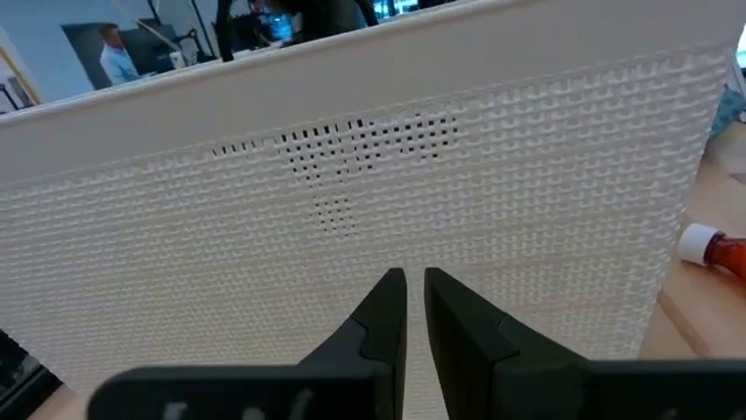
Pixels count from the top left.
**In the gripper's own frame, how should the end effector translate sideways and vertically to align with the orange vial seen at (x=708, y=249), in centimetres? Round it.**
The gripper should go 25 centimetres to the right and 7 centimetres down.

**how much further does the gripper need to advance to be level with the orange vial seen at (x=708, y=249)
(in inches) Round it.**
Around 7 inches forward.

